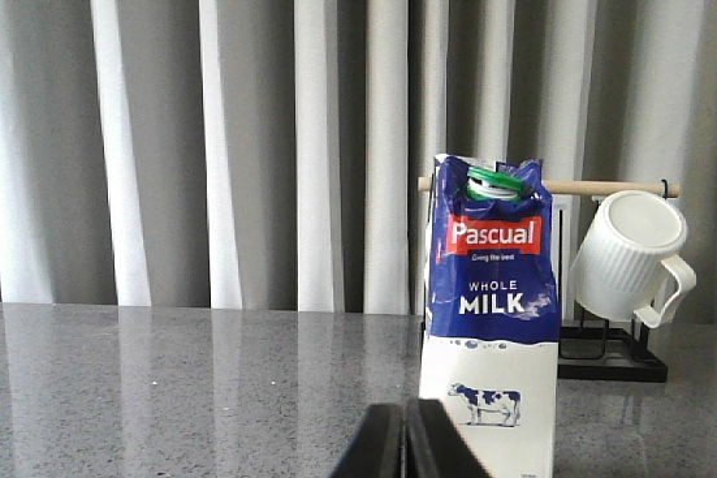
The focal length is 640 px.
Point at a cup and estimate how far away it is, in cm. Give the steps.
Pixel: (627, 254)
Edge pixels: (612, 319), (667, 201)
Size in pixels = √((667 - 612)² + (319 - 201)²) = 130 px
True size ≈ 11.5 cm
Depth = focal length · true size / size in pixels = 640 · 11.5 / 130 = 56.6 cm
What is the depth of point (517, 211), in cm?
33.0
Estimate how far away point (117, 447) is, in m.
0.436
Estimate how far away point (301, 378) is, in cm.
56.9
